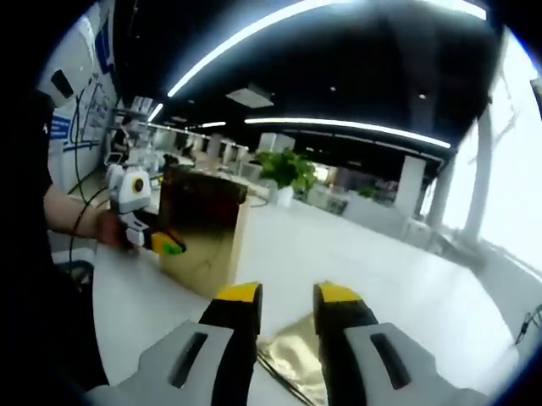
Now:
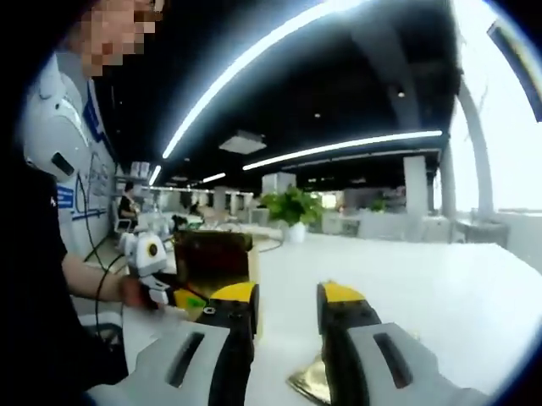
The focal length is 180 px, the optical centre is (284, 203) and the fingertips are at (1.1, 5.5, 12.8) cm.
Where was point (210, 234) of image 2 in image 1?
[203, 178]
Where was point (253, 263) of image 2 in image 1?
[242, 217]
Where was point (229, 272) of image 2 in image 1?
[216, 222]
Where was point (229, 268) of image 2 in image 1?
[216, 217]
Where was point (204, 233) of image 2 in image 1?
[197, 175]
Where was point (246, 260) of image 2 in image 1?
[236, 213]
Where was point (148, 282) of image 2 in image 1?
[127, 219]
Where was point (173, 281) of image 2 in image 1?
[153, 222]
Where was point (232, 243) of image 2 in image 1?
[225, 191]
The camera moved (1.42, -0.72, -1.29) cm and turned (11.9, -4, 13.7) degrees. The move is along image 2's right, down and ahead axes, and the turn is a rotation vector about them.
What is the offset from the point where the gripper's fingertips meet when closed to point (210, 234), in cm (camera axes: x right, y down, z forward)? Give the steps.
In image 1: (203, 178)
Lens distortion: small
With the camera's turn undone = (203, 178) rotated by (-11.9, 4, -13.7) degrees = (218, 233)
Disparity in x = 218 − 210 = 8 px, too small to triangulate
Estimated depth ≈ 21.4 cm
Right of the camera ≈ -9.6 cm
Down from the camera ≈ 4.0 cm
From the fingertips = (right, down, depth) − fingertips = (-9.6, 4.0, 21.4) − (1.1, 5.5, 12.8) = (-10.7, -1.5, 8.6) cm
If I closed now, would that point be between the fingertips? no
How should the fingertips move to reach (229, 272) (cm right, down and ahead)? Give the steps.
In image 1: (216, 222)
Lens distortion: small
With the camera's turn undone = (216, 222) rotated by (-11.9, 4, -13.7) degrees = (238, 275)
Disparity in x = 238 − 229 = 9 px, too small to triangulate
Estimated depth ≈ 20.7 cm
Right of the camera ≈ -6.9 cm
Down from the camera ≈ 8.8 cm
From the fingertips = (right, down, depth) − fingertips = (-6.9, 8.8, 20.7) − (1.1, 5.5, 12.8) = (-8.0, 3.3, 7.9) cm
If I closed now, would that point be between the fingertips? no
